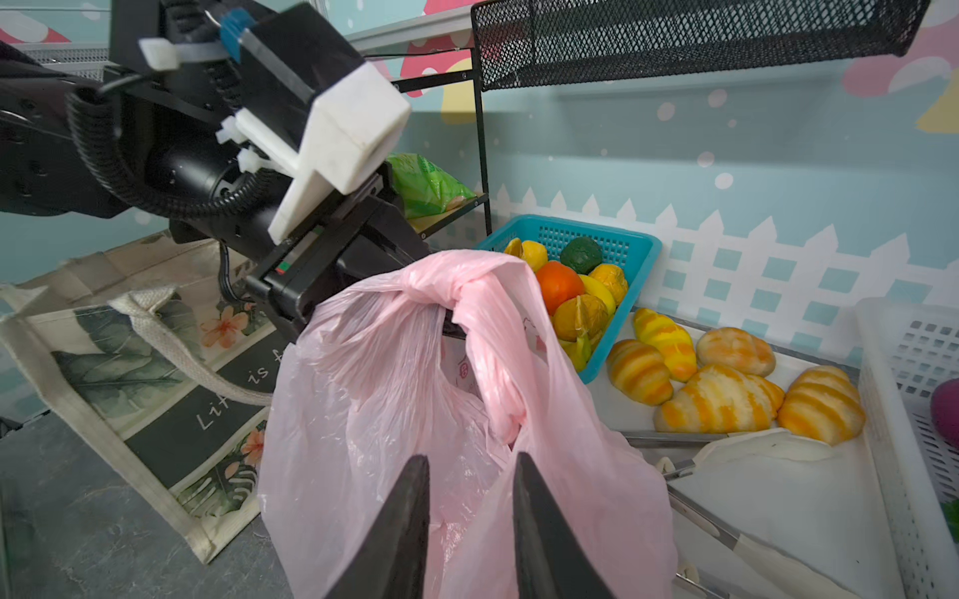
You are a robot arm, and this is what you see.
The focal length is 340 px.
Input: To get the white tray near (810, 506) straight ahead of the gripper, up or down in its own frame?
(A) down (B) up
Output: A
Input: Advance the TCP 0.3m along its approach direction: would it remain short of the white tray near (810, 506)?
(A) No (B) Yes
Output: A
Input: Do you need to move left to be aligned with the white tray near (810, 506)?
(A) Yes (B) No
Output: B
